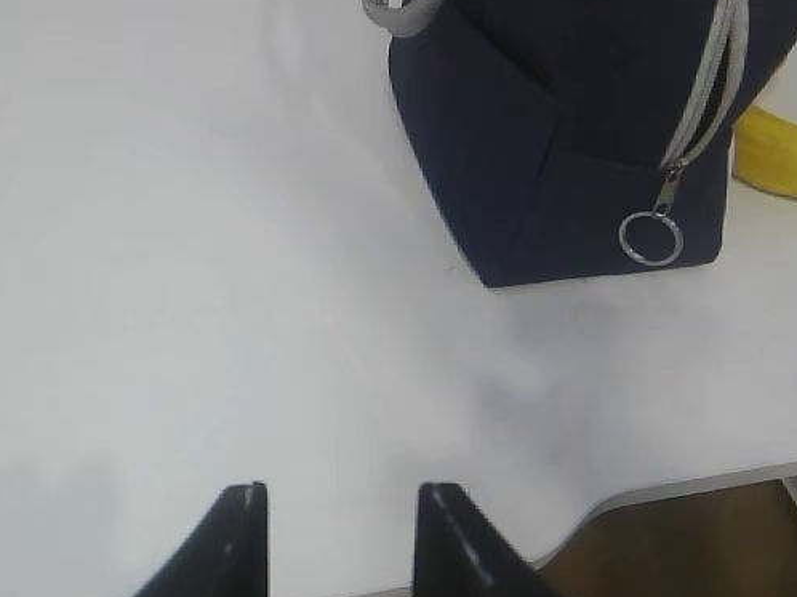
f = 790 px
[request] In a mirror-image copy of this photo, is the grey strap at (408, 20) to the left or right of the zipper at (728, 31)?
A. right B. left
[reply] A
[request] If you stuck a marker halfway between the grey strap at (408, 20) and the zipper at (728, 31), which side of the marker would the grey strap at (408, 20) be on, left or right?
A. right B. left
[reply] B
